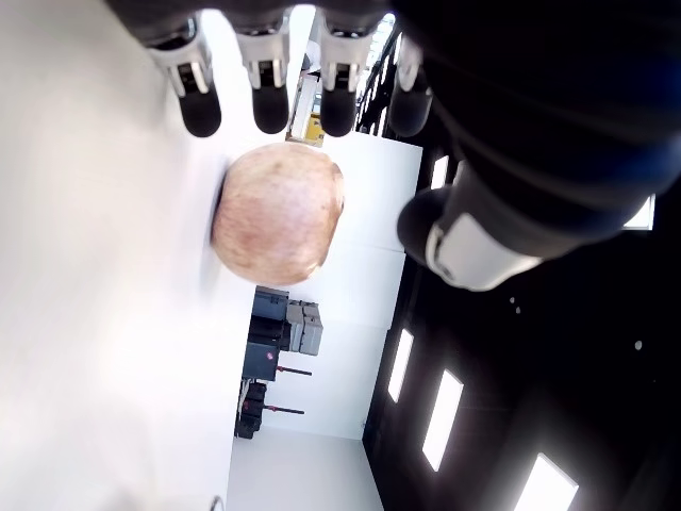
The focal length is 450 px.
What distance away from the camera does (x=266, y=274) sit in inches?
9.47
